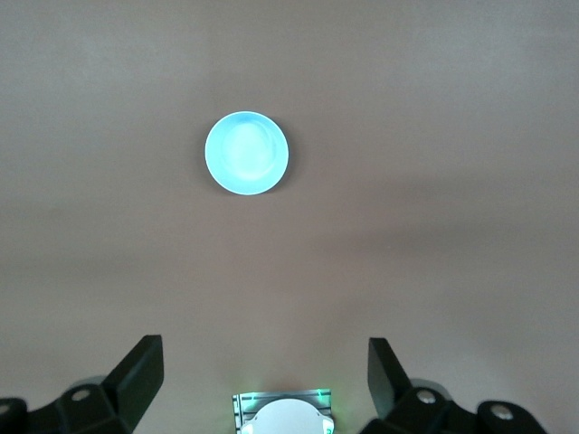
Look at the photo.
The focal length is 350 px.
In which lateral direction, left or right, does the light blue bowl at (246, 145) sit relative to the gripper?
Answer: Left
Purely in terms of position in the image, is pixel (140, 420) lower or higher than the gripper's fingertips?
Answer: Lower
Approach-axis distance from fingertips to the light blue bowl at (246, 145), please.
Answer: 0.396 m
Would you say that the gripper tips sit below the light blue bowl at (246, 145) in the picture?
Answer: Yes
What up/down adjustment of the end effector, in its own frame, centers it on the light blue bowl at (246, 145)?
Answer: Up 0.128 m
